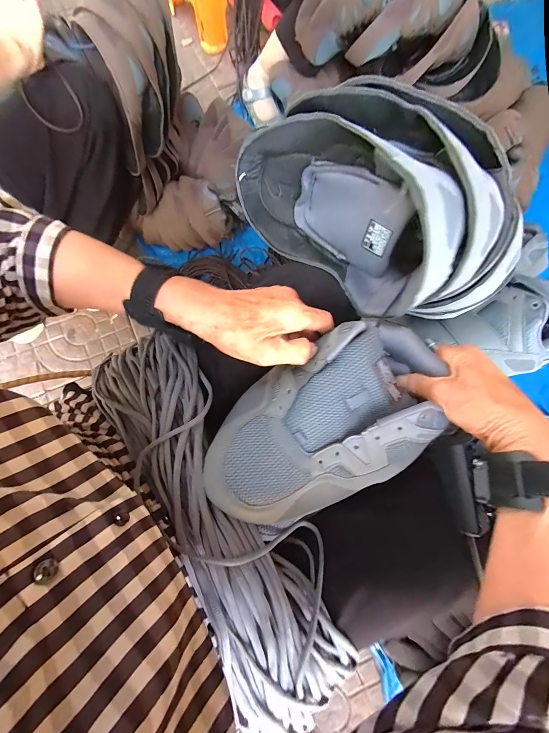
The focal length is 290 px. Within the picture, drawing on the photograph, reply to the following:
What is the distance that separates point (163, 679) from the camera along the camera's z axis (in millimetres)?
149

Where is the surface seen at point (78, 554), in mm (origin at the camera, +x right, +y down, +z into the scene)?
(-113, 109, 170)

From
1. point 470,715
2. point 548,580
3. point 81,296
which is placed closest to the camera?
point 470,715

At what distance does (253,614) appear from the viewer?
23.7cm

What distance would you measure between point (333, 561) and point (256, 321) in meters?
0.24

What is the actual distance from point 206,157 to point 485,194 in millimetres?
677

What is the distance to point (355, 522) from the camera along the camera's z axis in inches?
11.57

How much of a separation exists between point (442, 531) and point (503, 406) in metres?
0.13

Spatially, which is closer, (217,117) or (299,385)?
(299,385)

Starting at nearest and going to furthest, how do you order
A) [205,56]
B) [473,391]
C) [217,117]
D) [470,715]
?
[470,715] → [473,391] → [217,117] → [205,56]

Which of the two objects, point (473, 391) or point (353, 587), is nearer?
point (473, 391)

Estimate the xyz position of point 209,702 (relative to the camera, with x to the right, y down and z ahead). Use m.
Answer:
(-0.039, 0.203, 0.177)

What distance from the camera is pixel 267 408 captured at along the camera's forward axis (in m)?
0.26

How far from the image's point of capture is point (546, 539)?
172mm

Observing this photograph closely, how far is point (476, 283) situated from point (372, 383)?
16.3 cm

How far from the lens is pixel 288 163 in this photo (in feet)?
1.01

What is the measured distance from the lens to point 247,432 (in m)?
0.26

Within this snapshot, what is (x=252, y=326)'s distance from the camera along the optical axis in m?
0.24

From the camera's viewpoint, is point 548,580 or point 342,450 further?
point 342,450

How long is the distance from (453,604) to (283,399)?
22.5cm

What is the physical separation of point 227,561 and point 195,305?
210mm

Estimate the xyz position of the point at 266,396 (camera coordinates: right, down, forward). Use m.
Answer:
(-0.007, 0.028, 0.271)

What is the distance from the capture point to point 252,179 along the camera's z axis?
342 mm
